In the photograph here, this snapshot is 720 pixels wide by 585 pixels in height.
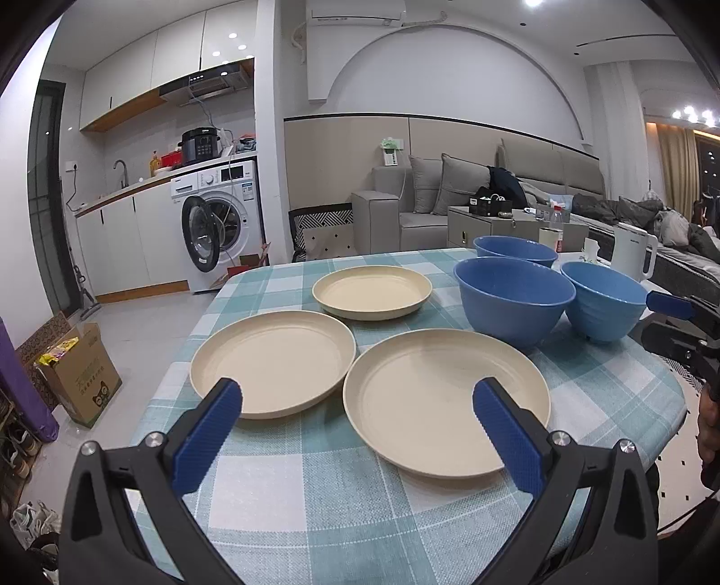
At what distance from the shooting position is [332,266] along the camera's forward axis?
2.142 feet

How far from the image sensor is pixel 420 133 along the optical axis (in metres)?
2.021

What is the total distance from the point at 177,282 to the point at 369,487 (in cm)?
213.8

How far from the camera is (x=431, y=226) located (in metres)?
1.594

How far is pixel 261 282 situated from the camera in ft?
1.904

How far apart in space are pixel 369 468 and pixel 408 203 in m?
2.154

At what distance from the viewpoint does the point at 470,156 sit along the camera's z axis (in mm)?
2140

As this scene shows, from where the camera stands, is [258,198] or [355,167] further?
[355,167]

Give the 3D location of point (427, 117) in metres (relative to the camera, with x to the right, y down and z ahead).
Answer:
(0.607, -1.571, 1.964)

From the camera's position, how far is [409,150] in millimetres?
2076

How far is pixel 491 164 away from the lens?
2.182 m

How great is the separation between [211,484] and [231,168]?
1748 mm

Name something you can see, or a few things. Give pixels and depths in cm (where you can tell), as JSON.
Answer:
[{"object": "cardboard box", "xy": [77, 374]}, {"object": "white kettle", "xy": [630, 252]}, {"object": "round table", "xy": [342, 495], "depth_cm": 16.5}]

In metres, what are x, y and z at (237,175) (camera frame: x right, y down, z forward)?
(-0.747, -0.769, 1.478)

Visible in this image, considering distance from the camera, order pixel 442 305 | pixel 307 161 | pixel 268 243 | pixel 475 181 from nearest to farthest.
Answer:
pixel 442 305 < pixel 268 243 < pixel 475 181 < pixel 307 161

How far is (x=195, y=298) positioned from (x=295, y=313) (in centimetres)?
165.8

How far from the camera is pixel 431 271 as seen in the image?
23.11 inches

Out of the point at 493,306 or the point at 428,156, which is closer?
the point at 493,306
